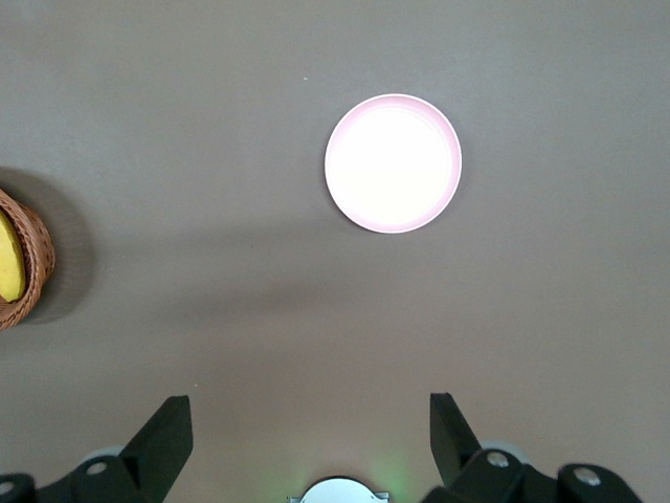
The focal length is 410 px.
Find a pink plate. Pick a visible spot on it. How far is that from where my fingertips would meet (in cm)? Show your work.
Where the fingertips would meet: at (310, 400), depth ≈ 16.4 cm
Pink plate: at (394, 149), depth ≈ 58.8 cm
Forward = object depth − fingertip depth = 58.8 − 16.4 = 42.4 cm
Right of the fingertips ≈ 9.3 cm
Down from the fingertips ≈ -21.0 cm
Total distance = √(forward² + right² + down²) = √(42.4² + 9.3² + (-21.0)²) = 48.2 cm
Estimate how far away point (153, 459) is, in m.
0.119
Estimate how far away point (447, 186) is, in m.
0.590
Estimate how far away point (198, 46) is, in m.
0.571
